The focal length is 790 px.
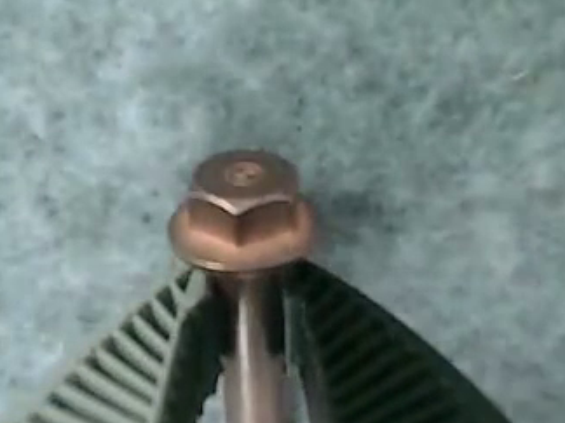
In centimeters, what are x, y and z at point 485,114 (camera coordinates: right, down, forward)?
(3.0, -1.5, 11.6)

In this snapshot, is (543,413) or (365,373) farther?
(543,413)

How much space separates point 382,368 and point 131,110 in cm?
5.4

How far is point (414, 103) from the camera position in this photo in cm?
11.7

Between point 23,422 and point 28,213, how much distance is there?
43mm

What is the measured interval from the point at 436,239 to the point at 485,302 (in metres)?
0.014

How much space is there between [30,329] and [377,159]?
0.213 feet

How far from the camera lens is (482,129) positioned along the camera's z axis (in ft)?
0.385

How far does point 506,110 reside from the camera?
0.116 m

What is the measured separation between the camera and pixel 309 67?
0.116 metres

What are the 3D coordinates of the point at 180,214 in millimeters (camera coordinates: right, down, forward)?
(-14, 0, 111)

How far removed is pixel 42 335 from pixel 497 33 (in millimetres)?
88

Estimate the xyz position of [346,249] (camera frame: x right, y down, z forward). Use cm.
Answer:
(1.0, 0.6, 12.5)

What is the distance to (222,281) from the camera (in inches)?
4.48

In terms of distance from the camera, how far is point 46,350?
13.7 cm

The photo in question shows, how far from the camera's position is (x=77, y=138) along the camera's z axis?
123mm

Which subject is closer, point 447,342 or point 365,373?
point 365,373

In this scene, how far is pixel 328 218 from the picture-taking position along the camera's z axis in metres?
0.124

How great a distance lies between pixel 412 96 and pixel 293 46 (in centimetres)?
1.9

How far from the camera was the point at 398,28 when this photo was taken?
0.369ft
